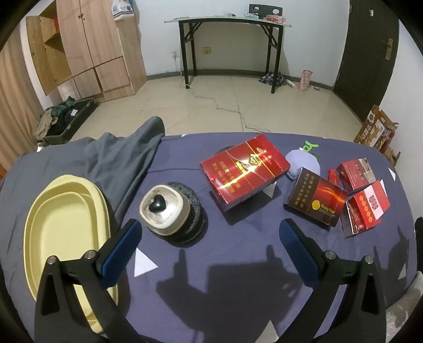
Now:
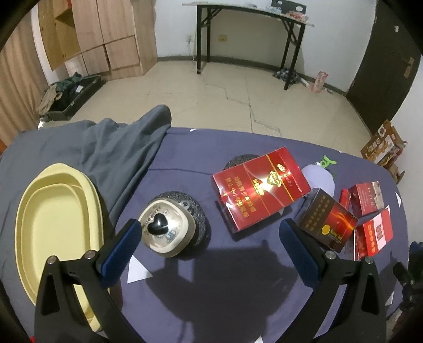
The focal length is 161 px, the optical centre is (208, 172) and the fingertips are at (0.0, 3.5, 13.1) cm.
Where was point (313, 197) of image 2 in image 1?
[298, 176]
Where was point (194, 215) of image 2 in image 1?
[189, 199]
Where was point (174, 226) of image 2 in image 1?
[171, 205]
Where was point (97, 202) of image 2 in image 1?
[103, 204]
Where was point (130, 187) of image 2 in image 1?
[132, 189]
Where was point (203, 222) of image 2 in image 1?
[197, 205]
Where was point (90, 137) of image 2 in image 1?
[93, 150]
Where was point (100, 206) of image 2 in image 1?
[106, 207]
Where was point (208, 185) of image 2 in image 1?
[201, 178]
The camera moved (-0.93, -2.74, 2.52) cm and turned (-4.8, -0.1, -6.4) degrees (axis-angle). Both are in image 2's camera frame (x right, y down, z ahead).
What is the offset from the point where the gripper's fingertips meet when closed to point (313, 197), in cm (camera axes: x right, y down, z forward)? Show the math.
In image 1: (298, 176)
Lens distortion: too large to triangulate
Depth by eye ≈ 16.1 cm
Right of the camera ≈ 12.6 cm
Down from the camera ≈ 3.0 cm
From the fingertips = (right, down, depth) - fingertips = (12.6, 3.0, 16.1) - (0.0, 3.5, 13.1) = (12.6, -0.5, 3.0) cm
Is that point where the fingertips would close? no
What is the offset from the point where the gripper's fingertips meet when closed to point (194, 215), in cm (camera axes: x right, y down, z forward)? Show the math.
In image 1: (189, 199)
Lens distortion: small
Corrected for the turn = (189, 199) rotated by (4.8, 0.1, 6.4) degrees = (187, 183)
Shift in y = 183 - 215 = -32 px
Pixels from centre = 183 - 172 = 11 px
Depth = (focal length · move down - pixels from centre · move ahead) / shift = (161 · (-2.74) - 11 · 2.52) / (-32) = (-441.14 - 27.72) / (-32) = -468.86 / (-32) = 14.7 cm
Right of the camera ≈ -1.3 cm
Down from the camera ≈ 4.1 cm
From the fingertips = (right, down, depth) - fingertips = (-1.3, 4.1, 14.7) - (0.0, 3.5, 13.1) = (-1.3, 0.6, 1.6) cm
Is that point where the fingertips would close? maybe
